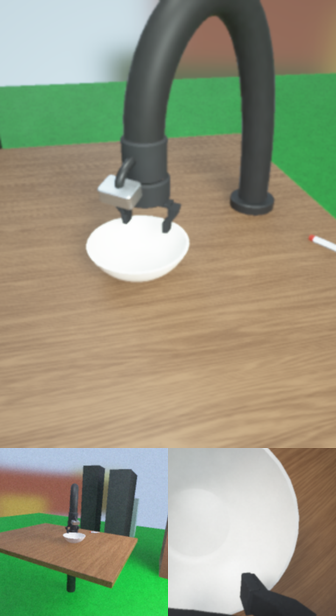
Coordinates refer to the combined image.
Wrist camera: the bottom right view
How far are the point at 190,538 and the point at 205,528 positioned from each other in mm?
18

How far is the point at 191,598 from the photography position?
0.110 meters

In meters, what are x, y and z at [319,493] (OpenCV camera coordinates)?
(0.091, -0.048, 0.164)

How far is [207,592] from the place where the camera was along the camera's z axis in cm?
11.9

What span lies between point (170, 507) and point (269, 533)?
9.2 centimetres

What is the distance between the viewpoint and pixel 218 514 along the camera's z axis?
0.407 ft

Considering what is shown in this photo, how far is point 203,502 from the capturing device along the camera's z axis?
11.6 centimetres

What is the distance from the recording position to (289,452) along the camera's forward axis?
0.451 ft

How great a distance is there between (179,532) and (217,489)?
0.054 meters

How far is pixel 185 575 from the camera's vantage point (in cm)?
12.0

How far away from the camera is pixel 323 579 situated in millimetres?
214

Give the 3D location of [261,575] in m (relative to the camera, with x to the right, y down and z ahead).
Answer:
(0.010, 0.038, 0.120)

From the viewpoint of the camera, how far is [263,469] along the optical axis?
9.7 centimetres
